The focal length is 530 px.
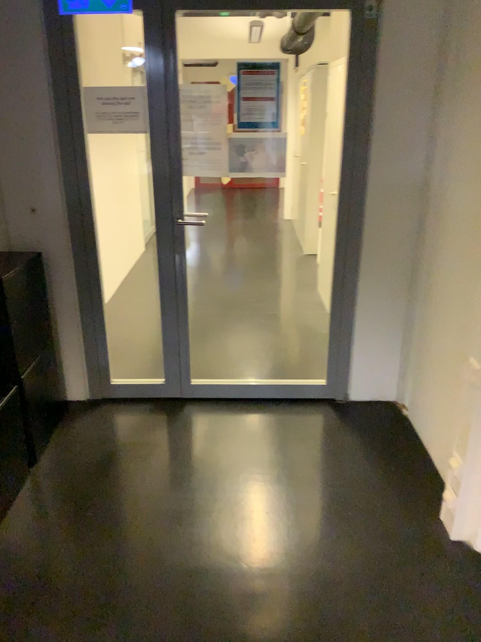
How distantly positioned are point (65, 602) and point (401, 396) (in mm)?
1963

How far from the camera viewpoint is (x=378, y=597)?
1.83m

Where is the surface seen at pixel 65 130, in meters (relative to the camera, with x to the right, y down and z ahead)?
(-0.84, -0.88, 2.56)

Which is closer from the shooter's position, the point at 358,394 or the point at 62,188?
the point at 62,188

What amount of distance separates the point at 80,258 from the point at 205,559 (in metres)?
1.61

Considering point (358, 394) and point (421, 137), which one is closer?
point (421, 137)

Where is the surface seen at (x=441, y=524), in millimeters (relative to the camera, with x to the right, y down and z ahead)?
(809, 843, 2143)

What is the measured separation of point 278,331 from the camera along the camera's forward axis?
3971 millimetres

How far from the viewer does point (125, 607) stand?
1.79 m

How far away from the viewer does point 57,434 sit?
2.73m

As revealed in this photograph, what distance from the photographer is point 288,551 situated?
2020 mm

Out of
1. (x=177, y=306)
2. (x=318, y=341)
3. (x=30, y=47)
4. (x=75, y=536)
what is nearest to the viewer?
(x=75, y=536)

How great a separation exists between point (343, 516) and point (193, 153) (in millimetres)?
1817

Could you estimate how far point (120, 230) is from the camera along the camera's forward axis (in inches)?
185

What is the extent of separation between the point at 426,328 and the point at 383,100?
1102 millimetres

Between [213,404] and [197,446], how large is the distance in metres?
0.45

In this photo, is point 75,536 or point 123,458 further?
point 123,458

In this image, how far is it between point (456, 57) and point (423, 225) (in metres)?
0.76

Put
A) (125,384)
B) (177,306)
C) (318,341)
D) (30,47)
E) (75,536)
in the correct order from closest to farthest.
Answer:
(75,536) → (30,47) → (177,306) → (125,384) → (318,341)

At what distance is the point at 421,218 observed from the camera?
266 centimetres

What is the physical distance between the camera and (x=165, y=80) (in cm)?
249

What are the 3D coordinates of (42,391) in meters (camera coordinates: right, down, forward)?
(-1.09, 0.43, 2.95)

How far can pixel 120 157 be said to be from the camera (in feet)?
14.9
